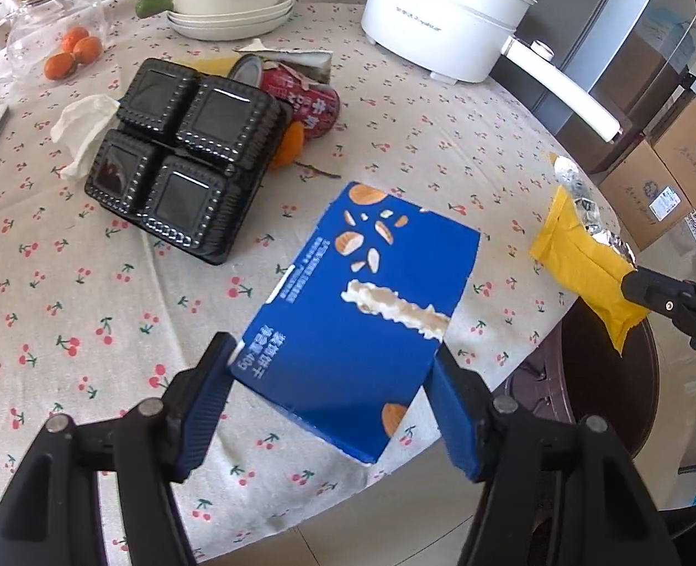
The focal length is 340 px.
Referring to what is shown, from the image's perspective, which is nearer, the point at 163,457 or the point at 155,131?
the point at 163,457

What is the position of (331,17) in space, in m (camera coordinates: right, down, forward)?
(-0.020, -0.417, 0.418)

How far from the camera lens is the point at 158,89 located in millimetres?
161

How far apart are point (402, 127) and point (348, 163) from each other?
9.1 centimetres

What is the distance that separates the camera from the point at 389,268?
4.61 inches

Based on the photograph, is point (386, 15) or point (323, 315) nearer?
point (323, 315)

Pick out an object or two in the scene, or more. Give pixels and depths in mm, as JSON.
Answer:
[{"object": "blue carton", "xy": [358, 314], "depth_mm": 110}]

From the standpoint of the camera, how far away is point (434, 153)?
0.30 metres

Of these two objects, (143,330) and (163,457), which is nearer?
(163,457)

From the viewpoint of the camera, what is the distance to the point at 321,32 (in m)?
0.38

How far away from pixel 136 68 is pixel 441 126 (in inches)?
13.73

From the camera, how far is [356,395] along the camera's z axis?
0.10 m

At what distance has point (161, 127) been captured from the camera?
162 millimetres

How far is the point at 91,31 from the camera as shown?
0.25m

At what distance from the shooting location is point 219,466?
0.503 feet

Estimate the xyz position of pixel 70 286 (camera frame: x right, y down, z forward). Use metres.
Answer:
(-0.179, 0.006, 0.167)

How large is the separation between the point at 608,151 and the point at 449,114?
0.99 m

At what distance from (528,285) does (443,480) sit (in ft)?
1.29
